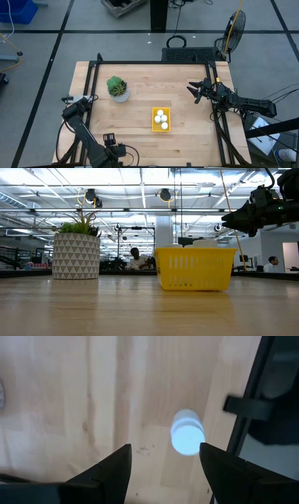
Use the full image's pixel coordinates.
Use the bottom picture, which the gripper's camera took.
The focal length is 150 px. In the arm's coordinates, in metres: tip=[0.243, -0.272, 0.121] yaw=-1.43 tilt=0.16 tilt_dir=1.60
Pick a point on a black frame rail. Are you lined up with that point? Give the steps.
Black frame rail: at (243, 429)
Going straight down, the gripper lands at: (171, 406)
Offset right in the image ~ 0.106 m
Offset up in the image ~ -0.029 m
Image right, in the arm's axes = (cos(yaw), sin(yaw)) = (cos(-1.43), sin(-1.43)) = (0.140, -0.990)
Image up, in the arm's axes = (-sin(yaw), cos(yaw)) = (0.990, 0.140)
Move = offset right * image right + offset up * image up = 0.106 * (0.140, -0.990) + (-0.029) * (0.990, 0.140) = (-0.014, -0.109) m
Target = tip + move = (0.243, -0.272) + (-0.014, -0.109) = (0.229, -0.381) m
Distance to move = sqrt((-0.014)**2 + (-0.109)**2) = 0.110 m
Lined up (within 0.02 m)? 0.110 >= 0.02, so no
